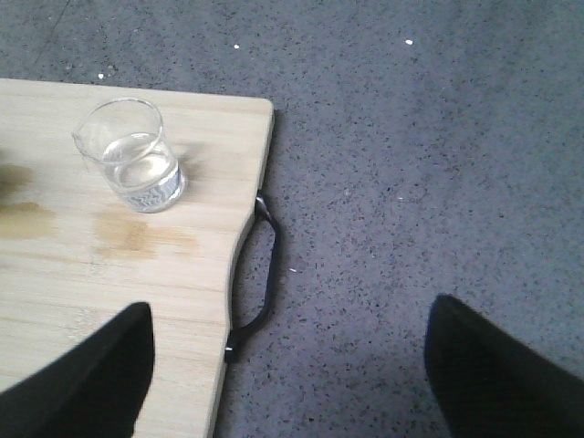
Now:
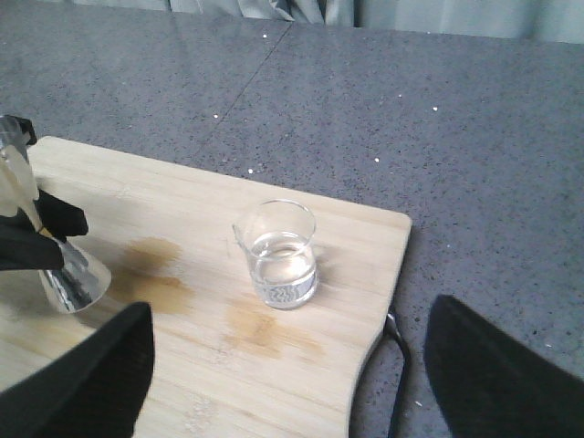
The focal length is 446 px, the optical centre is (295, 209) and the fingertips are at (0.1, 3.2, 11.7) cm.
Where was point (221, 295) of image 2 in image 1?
[85, 210]
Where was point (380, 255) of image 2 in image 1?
[244, 143]
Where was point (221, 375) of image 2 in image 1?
[97, 285]
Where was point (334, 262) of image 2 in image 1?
[200, 158]
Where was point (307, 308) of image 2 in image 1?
[177, 207]
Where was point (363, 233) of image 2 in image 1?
[226, 124]
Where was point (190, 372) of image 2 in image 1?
[65, 289]
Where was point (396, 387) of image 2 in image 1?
[270, 260]
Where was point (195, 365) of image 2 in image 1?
[69, 281]
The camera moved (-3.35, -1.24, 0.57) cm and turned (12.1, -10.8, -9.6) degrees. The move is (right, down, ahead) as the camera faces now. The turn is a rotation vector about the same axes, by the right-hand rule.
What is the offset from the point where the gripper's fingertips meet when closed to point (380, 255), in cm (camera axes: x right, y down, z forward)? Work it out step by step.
In image 1: (244, 143)
Lens distortion: small
With the camera's turn undone = (244, 143) rotated by (-12.1, 10.8, 9.6) degrees = (332, 237)
Parallax in x = 332 − 380 = -48 px
Pixels from centre = 332 − 295 = 37 px
Depth = (focal length × move right − pixels from centre × move ahead) / parallax = (446 × (-3.35) − 37 × 0.57) / (-48) = (-1494.1 − 21.09) / (-48) = -1515.19 / (-48) = 31.6 cm
Right of the camera = (x − centre x) × depth / focal length = (380 − 295) × 31.6 / 446 = 6.0 cm
Down from the camera = (y − centre y) × depth / focal length = (255 − 209) × 31.6 / 446 = 3.3 cm
From the fingertips = (right, down, depth) − fingertips = (6.0, 3.3, 31.6) − (0.1, 3.2, 11.7) = (5.9, 0.1, 19.9) cm
Between the fingers? no
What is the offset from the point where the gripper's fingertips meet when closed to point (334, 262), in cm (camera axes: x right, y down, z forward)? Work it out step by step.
In image 1: (200, 158)
Lens distortion: small
With the camera's turn undone = (200, 158) rotated by (-12.1, 10.8, 9.6) degrees = (287, 245)
Parallax in x = 287 − 334 = -47 px
Pixels from centre = 287 − 295 = -8 px
Depth = (focal length × move right − pixels from centre × move ahead) / parallax = (446 × (-3.35) − (-8) × 0.57) / (-47) = (-1494.1 − (-4.56)) / (-47) = -1489.54 / (-47) = 31.7 cm
Right of the camera = (x − centre x) × depth / focal length = (334 − 295) × 31.7 / 446 = 2.8 cm
Down from the camera = (y − centre y) × depth / focal length = (262 − 209) × 31.7 / 446 = 3.8 cm
From the fingertips = (right, down, depth) − fingertips = (2.8, 3.8, 31.7) − (0.1, 3.2, 11.7) = (2.7, 0.6, 20.0) cm
Between the fingers? no
